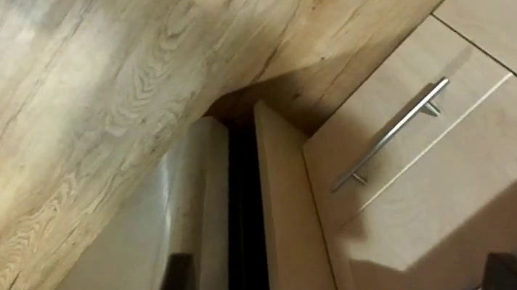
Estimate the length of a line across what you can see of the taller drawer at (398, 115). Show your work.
True size ≈ 29.0 cm
Edges: (315, 198), (470, 44)
Apparent size = √((470 − 315)² + (198 − 44)²) = 218 px
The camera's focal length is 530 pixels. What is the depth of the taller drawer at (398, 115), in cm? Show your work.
Depth = focal length × true size / apparent size = 530 × 29.0 / 218 = 70.5 cm
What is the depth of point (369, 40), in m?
0.949
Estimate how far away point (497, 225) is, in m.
0.482
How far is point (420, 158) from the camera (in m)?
0.637
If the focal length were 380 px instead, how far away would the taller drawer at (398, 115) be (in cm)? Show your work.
Depth = focal length × true size / apparent size = 380 × 29.0 / 218 = 50.6 cm
